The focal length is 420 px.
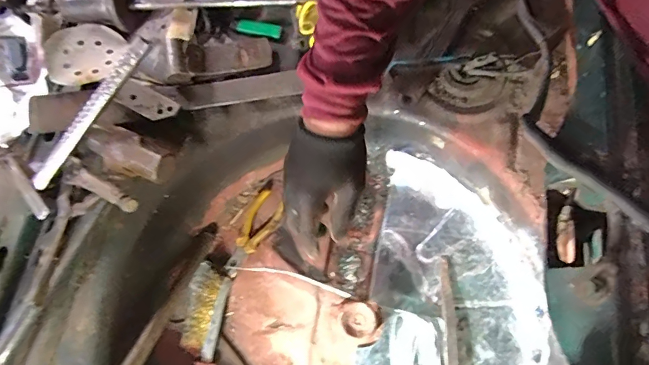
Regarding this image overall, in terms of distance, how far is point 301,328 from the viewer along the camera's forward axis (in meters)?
0.646

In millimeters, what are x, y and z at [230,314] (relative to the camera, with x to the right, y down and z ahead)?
(-153, 214, 689)

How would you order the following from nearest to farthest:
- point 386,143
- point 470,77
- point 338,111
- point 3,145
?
point 338,111 < point 470,77 < point 386,143 < point 3,145

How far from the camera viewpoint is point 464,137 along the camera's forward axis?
0.625m

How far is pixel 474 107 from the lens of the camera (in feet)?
2.084

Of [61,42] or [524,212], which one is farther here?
[61,42]

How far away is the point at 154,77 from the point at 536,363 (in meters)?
0.694

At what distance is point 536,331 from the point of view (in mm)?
621

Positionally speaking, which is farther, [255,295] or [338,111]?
[255,295]

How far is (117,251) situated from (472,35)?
62.4 centimetres

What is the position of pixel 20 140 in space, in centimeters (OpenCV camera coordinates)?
(-66.5, -9.3, 92.7)

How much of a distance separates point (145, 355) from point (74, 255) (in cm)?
16.2

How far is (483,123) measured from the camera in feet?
2.054

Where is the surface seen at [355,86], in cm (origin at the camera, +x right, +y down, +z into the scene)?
(3.0, -9.4, 41.5)

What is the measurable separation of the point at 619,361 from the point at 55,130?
28.71 inches

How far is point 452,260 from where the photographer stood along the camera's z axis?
0.681 meters

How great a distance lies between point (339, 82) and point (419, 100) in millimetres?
265

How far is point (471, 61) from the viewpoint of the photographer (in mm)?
645

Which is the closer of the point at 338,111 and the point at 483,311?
the point at 338,111

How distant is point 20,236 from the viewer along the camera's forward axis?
60.6cm

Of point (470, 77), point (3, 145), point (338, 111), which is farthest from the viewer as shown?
point (3, 145)

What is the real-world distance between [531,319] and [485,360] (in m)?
0.091

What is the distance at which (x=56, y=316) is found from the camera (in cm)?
56.7
